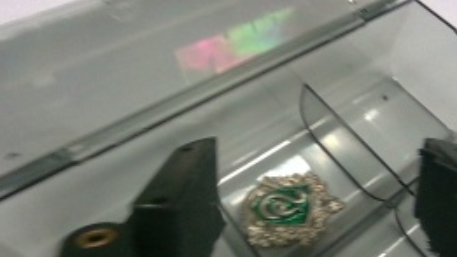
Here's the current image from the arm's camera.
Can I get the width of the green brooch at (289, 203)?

~3.7 centimeters

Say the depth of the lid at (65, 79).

~18.1 centimeters

